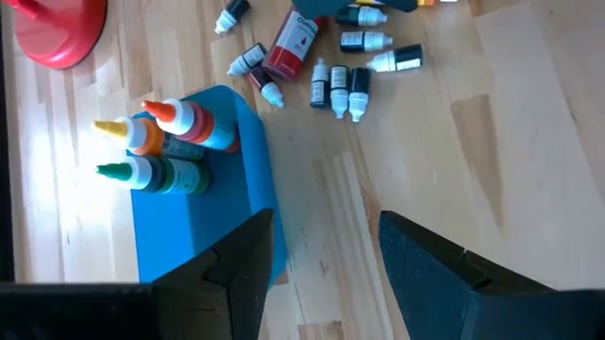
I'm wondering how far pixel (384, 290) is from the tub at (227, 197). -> Roughly 184 mm.
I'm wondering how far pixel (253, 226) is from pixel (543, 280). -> Roughly 261 mm.
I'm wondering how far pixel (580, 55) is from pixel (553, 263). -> Roughly 168 mm.
